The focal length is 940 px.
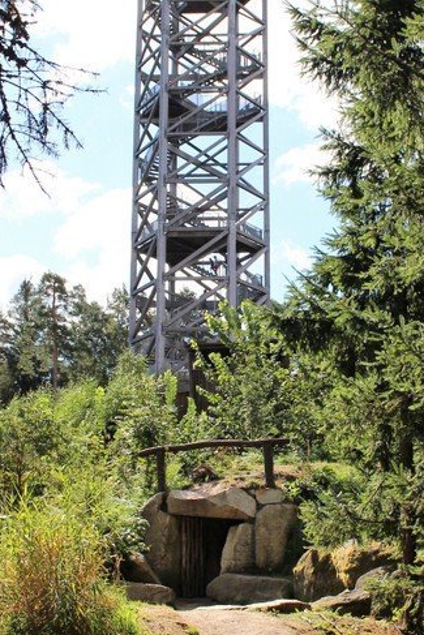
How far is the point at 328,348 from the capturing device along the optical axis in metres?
9.53

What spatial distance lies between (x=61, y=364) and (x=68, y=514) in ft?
114

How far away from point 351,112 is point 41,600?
191 inches

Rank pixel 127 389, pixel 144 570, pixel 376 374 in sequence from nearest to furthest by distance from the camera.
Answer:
pixel 376 374
pixel 144 570
pixel 127 389

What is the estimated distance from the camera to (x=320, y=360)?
9643mm

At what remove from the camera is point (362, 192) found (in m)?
9.51

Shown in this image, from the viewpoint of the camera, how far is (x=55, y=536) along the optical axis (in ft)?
22.8

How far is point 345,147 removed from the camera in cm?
982

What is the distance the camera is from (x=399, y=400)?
8030 mm

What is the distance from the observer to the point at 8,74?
12.5 feet

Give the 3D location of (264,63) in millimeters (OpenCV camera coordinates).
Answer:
(1859, -9048, 33191)

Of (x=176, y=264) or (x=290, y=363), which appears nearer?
(x=290, y=363)

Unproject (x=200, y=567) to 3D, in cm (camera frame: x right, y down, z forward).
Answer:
(-15, 351, 1343)

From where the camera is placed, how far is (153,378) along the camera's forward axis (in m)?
20.1

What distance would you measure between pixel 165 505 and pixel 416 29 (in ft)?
27.6

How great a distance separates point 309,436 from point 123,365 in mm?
8944

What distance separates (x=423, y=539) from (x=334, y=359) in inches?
83.8

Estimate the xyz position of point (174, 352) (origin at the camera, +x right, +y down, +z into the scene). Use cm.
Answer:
(-122, 114, 3120)

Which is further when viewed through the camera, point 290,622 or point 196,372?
point 196,372

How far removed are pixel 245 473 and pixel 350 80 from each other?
7.43 metres

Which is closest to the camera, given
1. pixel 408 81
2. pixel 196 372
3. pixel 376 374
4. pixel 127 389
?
pixel 408 81

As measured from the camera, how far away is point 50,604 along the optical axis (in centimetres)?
675

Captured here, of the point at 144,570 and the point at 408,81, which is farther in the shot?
the point at 144,570
